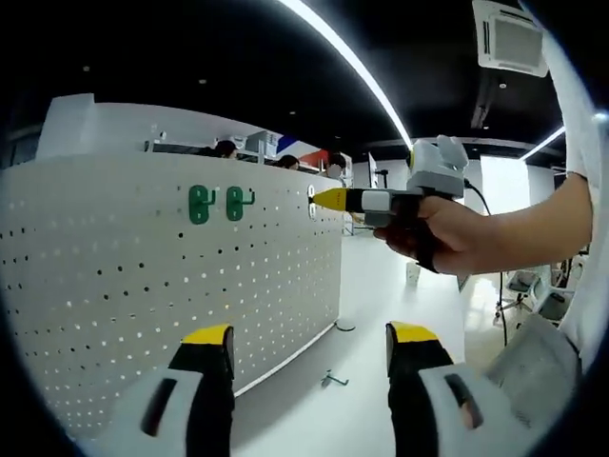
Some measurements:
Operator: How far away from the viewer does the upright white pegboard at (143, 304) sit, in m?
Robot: The camera is 0.151 metres from the upright white pegboard at (143, 304).
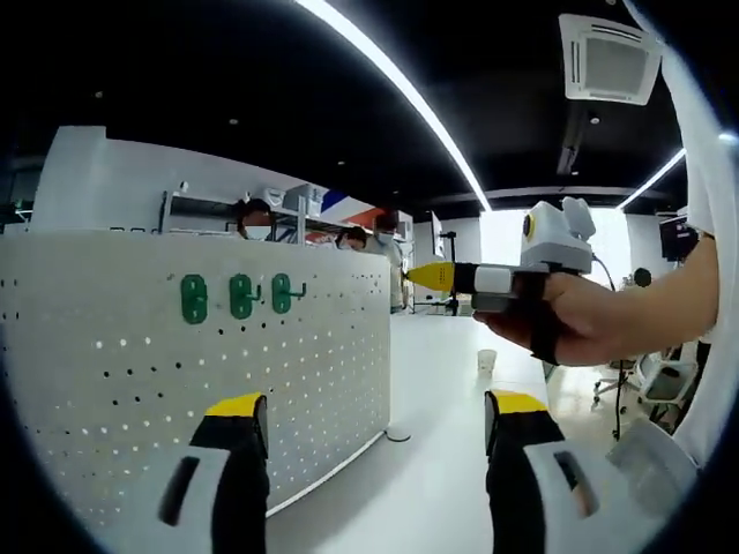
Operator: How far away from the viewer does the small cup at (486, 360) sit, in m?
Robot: The camera is 0.702 metres from the small cup at (486, 360).
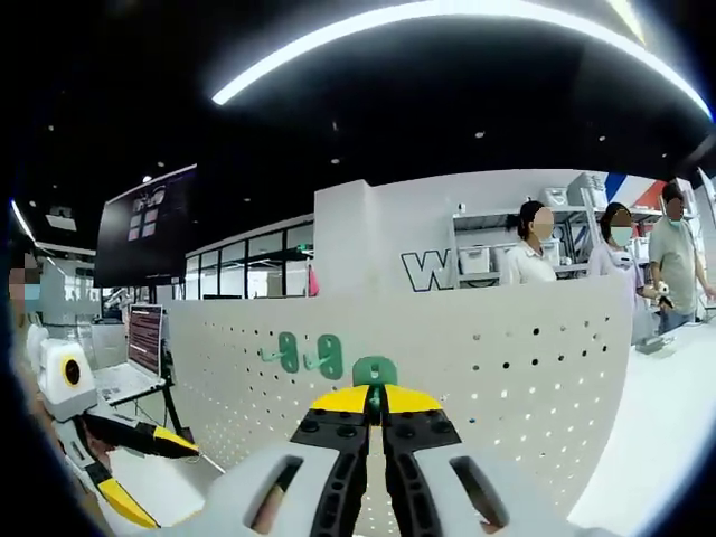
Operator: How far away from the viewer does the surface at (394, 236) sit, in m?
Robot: The camera is 2.818 metres from the surface at (394, 236).
